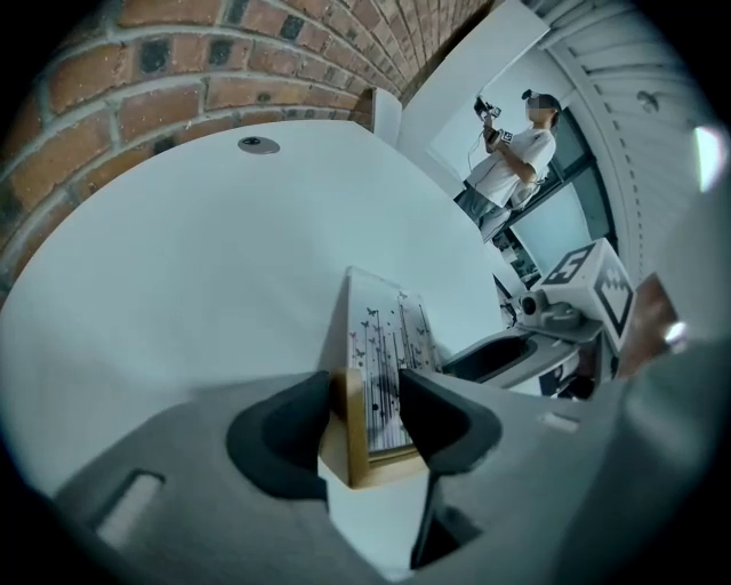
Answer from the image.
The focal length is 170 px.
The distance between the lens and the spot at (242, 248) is 11.8cm.
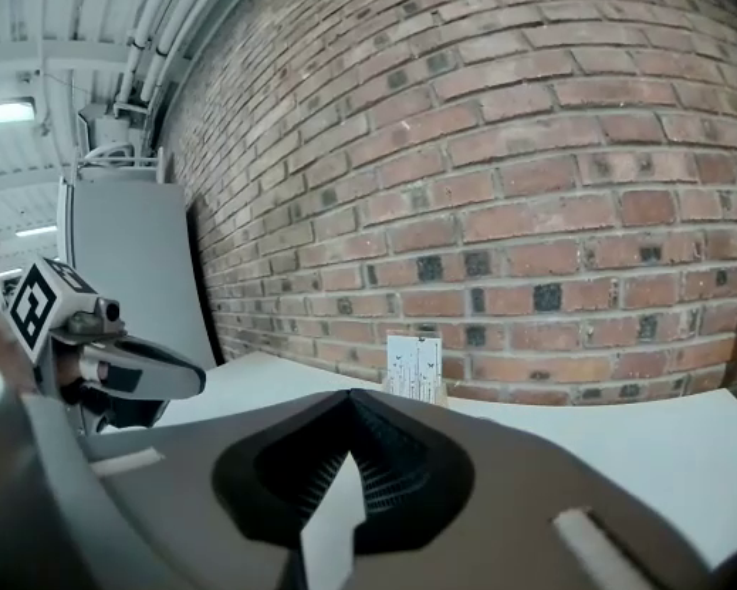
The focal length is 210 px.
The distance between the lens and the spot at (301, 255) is 49.5cm.
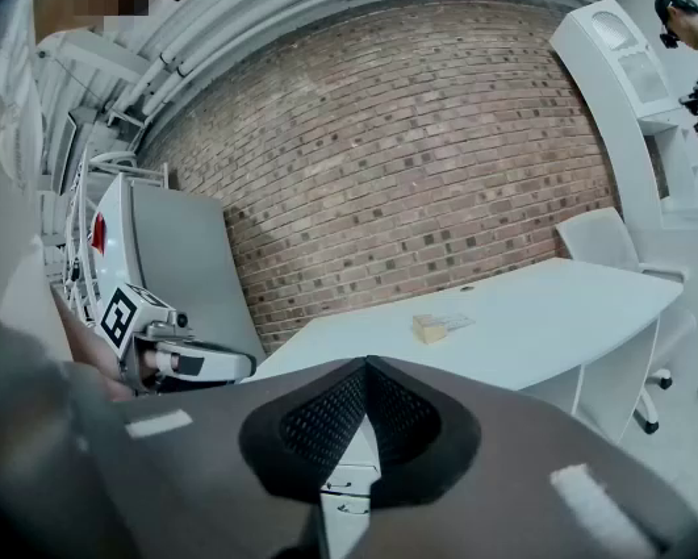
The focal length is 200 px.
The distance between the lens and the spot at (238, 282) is 101.3cm.
